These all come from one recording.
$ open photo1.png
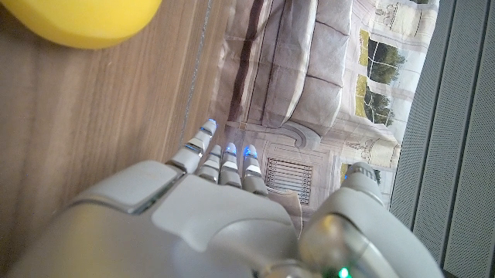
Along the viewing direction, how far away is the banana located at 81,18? I'd say 78 mm.
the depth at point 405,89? Roughly 707 mm.
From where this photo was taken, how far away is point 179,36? Looks like 241 mm.
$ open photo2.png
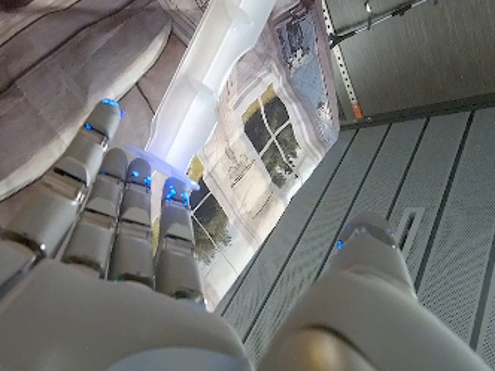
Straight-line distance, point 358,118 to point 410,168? About 626 mm, straight-line.
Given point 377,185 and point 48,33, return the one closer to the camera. Point 48,33 sits closer.
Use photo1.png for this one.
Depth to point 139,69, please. Roughly 169 mm.
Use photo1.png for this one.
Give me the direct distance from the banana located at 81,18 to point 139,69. About 98 mm apart.
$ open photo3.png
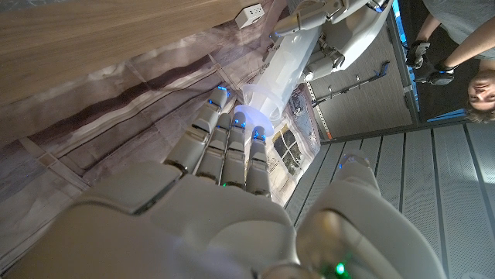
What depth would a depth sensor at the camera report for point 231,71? About 780 mm.
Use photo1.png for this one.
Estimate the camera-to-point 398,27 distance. 709 mm from the camera.
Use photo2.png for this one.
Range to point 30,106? 437 mm, roughly.
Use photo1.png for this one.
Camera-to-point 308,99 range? I'd estimate 587 mm.
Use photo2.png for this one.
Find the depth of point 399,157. The depth is 2074 mm.
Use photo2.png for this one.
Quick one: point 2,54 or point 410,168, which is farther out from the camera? Point 410,168 is the more distant one.
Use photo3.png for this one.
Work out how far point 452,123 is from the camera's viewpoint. Point 452,123 sits about 1532 mm away.
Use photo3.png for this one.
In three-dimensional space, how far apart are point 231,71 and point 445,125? Approximately 2027 mm.
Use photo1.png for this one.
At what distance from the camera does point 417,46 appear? Close to 704 mm.
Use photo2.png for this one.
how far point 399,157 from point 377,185 213 mm
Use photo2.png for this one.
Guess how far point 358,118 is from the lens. 2490 mm from the camera.
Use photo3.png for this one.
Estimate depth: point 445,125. The camera is 1570 mm from point 445,125.
